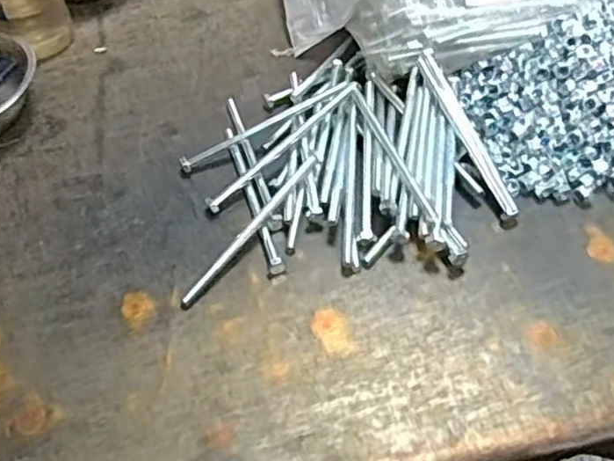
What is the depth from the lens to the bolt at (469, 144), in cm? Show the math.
Edges: (420, 54), (514, 220)
Actual size across the line of sight ≈ 18.7 cm
Apparent size = √((514 - 420)² + (220 - 54)²) = 191 px
Focal length ≈ 650 px
Depth = focal length · actual size / apparent size = 650 · 18.7 / 191 = 63.6 cm
